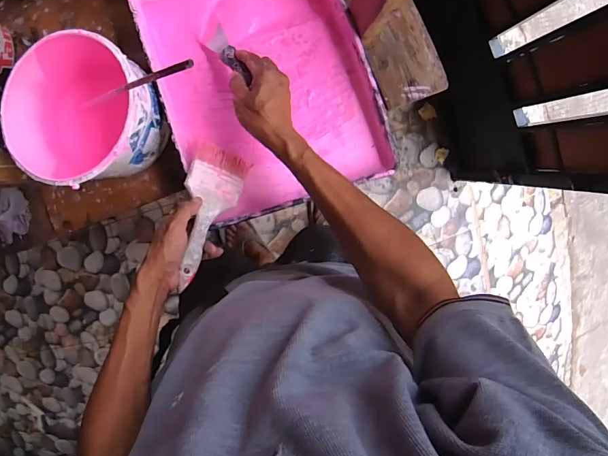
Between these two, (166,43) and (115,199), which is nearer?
(166,43)

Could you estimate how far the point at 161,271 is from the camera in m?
0.45

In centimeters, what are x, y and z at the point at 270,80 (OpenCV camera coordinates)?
(-3.5, -16.3, 44.4)

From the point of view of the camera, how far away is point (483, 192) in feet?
4.64

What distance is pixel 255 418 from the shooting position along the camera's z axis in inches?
10.79

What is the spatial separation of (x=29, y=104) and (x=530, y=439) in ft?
1.96

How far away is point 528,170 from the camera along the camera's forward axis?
91.4cm

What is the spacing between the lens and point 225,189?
0.53 m

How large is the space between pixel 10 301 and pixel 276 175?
140.0cm

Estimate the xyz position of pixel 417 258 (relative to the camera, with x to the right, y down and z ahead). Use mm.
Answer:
(106, 29, 378)

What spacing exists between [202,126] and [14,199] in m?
0.32

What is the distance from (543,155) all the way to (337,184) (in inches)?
26.71

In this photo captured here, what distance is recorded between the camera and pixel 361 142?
1.868 ft

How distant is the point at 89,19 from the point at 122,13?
2.36 inches

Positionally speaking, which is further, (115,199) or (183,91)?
(115,199)

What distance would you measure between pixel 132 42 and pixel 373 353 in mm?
552

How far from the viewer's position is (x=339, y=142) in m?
0.57

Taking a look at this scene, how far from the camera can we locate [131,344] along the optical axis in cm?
40.5

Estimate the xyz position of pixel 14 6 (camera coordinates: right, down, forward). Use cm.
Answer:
(-49.4, -38.5, 52.7)

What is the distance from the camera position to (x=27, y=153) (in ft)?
1.36
